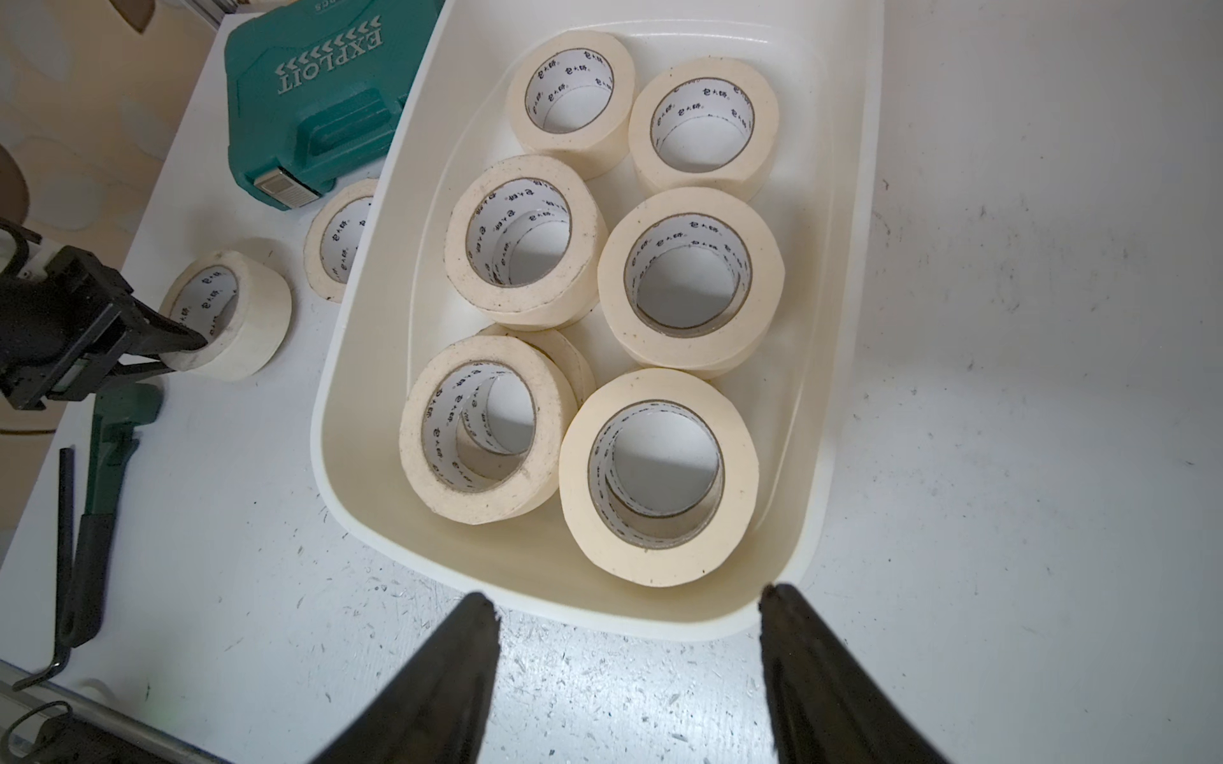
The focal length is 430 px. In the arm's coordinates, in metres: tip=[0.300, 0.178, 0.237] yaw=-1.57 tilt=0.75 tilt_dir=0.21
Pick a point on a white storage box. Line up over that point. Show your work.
White storage box: pixel (813, 46)
Going straight down, the gripper lands at: (671, 548)
Gap right in the image ≈ 0.123 m
Gap up in the image ≈ 0.363 m
Image right, in the arm's axes = (cos(yaw), sin(yaw)) = (cos(-1.57), sin(-1.57)) = (0.001, -1.000)
Image up, in the arm's axes = (-sin(yaw), cos(yaw)) = (1.000, 0.001)
Move = gap right * image right + gap up * image up = 0.123 * (0.001, -1.000) + 0.363 * (1.000, 0.001) = (0.363, -0.123) m
Goal = tip + move = (0.300, 0.178) + (0.363, -0.123) = (0.663, 0.055) m
Distance to move = sqrt(0.363^2 + (-0.123)^2) = 0.383 m
Lined up already (within 0.02 m)? 0.383 >= 0.02, so no
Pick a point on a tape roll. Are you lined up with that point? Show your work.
Tape roll: pixel (571, 91)
Going straight down, the gripper lands at: (671, 548)
Gap right in the image ≈ -0.090 m
Gap up in the image ≈ 0.377 m
Image right, in the arm's axes = (cos(yaw), sin(yaw)) = (cos(-1.57), sin(-1.57)) = (0.001, -1.000)
Image up, in the arm's axes = (-sin(yaw), cos(yaw)) = (1.000, 0.001)
Move = gap right * image right + gap up * image up = -0.090 * (0.001, -1.000) + 0.377 * (1.000, 0.001) = (0.377, 0.090) m
Goal = tip + move = (0.300, 0.178) + (0.377, 0.090) = (0.677, 0.268) m
Distance to move = sqrt(0.377^2 + 0.090^2) = 0.388 m
Lined up (within 0.02 m)? 0.388 >= 0.02, so no
